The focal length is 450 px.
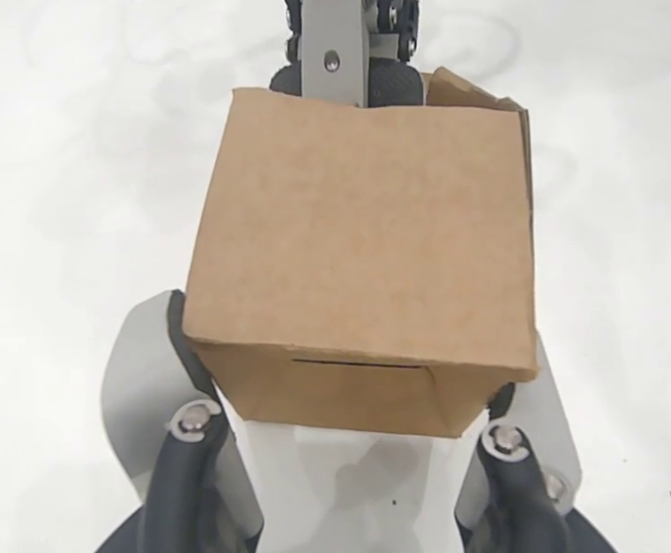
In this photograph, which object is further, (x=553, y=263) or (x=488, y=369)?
(x=553, y=263)

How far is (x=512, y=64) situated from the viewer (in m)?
0.269

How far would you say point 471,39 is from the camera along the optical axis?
283mm

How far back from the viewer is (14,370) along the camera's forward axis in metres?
0.182

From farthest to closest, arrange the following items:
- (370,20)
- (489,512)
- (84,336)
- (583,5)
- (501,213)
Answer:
(583,5)
(84,336)
(370,20)
(501,213)
(489,512)

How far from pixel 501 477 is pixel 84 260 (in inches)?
7.96

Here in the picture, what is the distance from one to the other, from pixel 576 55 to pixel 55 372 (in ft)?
1.066

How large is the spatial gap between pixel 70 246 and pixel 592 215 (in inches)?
9.72

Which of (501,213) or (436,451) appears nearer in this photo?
(501,213)

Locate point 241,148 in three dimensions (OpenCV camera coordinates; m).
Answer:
(-0.025, -0.034, 0.125)

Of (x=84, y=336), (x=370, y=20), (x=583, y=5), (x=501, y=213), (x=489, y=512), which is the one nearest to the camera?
(x=489, y=512)

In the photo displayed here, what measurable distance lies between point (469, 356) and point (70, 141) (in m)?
0.252

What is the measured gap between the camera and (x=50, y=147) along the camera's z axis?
24.9 cm

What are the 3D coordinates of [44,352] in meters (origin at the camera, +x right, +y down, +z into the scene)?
(-0.122, 0.031, 0.186)

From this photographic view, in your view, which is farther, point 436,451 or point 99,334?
point 99,334

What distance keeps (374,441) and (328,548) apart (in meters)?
0.040

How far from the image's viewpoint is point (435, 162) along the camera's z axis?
0.118m

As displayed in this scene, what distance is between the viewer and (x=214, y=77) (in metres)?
0.272

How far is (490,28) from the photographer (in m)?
0.288

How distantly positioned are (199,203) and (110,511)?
0.457 ft

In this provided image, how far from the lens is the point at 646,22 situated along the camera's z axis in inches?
11.41

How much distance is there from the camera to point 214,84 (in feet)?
0.881

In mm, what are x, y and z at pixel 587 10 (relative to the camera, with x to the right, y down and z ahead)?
(166, -175, 297)
